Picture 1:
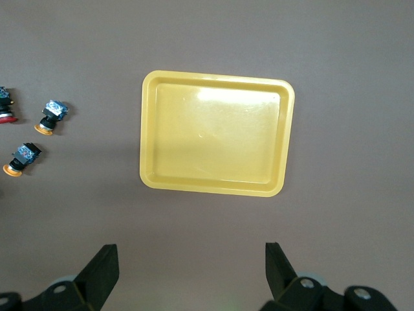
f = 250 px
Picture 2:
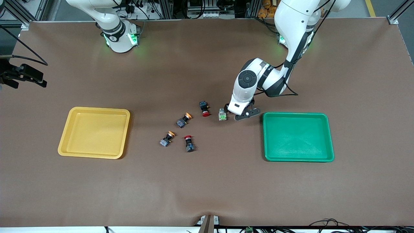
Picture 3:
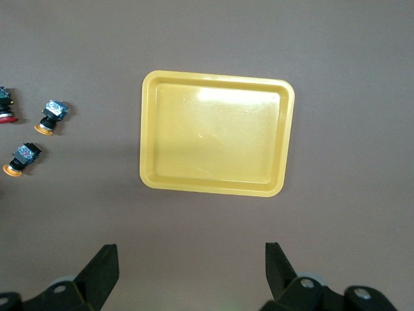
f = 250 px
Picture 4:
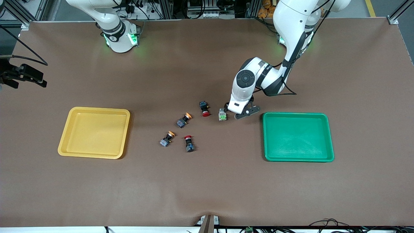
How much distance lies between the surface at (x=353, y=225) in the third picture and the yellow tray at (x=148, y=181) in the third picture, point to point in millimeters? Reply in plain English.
Looks like 514 mm.
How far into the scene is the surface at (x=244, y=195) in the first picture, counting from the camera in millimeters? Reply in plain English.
Somewhere near 608 mm.
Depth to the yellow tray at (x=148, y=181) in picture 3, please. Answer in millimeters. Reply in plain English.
I'd say 582 mm.
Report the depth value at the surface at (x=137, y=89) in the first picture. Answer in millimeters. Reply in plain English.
574 mm, roughly.
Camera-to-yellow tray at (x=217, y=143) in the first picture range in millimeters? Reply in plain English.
591 mm or so.
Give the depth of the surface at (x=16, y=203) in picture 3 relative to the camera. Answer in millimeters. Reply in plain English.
Roughly 626 mm from the viewpoint.
